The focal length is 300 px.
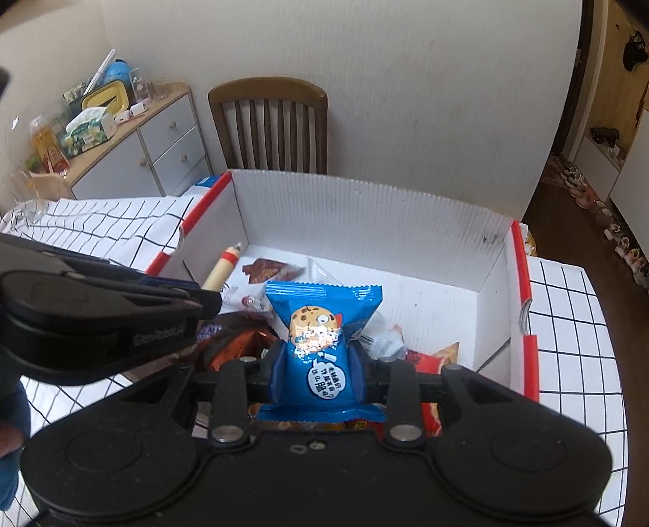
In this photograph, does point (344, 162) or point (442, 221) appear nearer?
point (442, 221)

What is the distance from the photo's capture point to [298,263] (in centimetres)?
33.7

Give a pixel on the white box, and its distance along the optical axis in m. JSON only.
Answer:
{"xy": [365, 211], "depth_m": 0.271}

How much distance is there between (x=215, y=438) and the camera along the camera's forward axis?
5.4 centimetres

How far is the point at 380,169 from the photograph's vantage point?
1011mm

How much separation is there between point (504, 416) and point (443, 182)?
108.6 cm

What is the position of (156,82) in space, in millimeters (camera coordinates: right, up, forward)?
(-587, 703, 811)

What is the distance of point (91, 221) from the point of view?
1.380 feet

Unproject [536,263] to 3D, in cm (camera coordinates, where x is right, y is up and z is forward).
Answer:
(28.4, 1.7, 32.0)

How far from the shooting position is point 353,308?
14.6cm

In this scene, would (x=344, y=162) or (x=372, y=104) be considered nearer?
(x=372, y=104)

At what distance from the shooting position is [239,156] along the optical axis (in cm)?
105.2

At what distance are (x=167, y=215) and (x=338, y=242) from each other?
252 millimetres

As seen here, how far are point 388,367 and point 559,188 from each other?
254.3 cm

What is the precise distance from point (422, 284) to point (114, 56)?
1.219m

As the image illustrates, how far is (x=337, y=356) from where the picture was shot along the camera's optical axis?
13.0 centimetres

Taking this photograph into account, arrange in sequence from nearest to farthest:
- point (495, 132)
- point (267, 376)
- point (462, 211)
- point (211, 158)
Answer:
point (267, 376) → point (462, 211) → point (495, 132) → point (211, 158)

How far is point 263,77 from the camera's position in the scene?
2.568 ft
